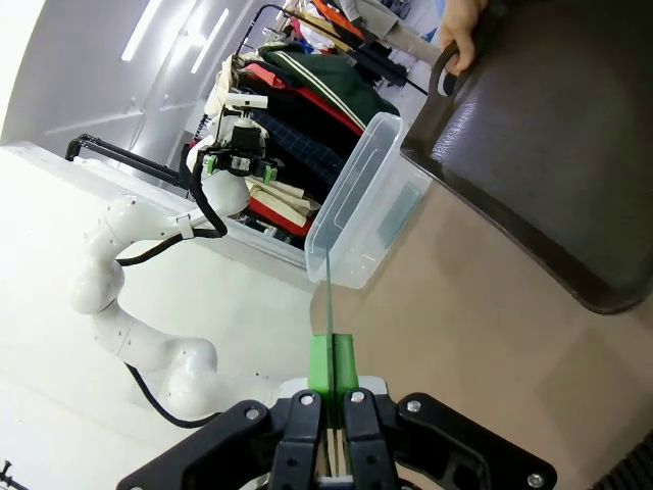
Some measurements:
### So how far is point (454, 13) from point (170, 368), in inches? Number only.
34.8

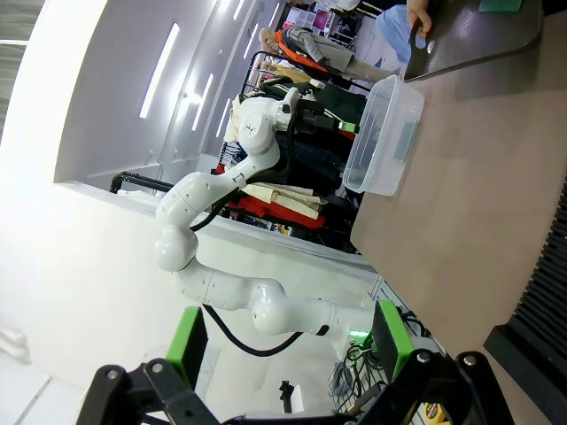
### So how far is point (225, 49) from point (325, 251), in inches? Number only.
196.2

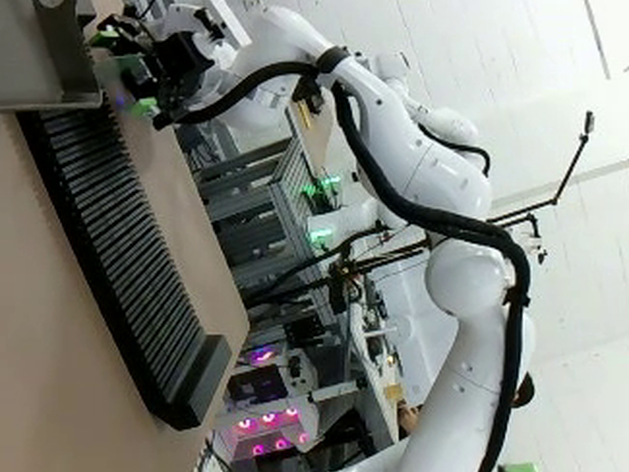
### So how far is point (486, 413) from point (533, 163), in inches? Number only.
141.6

